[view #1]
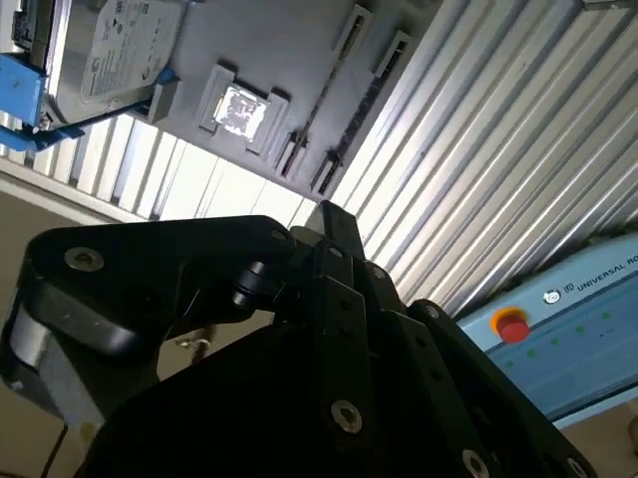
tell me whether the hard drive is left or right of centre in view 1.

Left

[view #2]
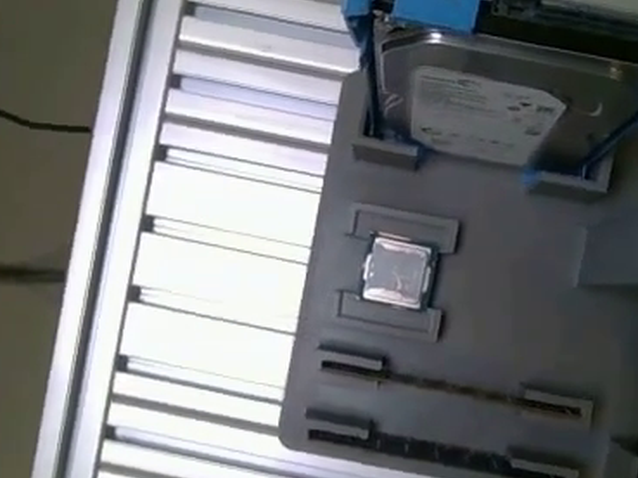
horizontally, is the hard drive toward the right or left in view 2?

Right

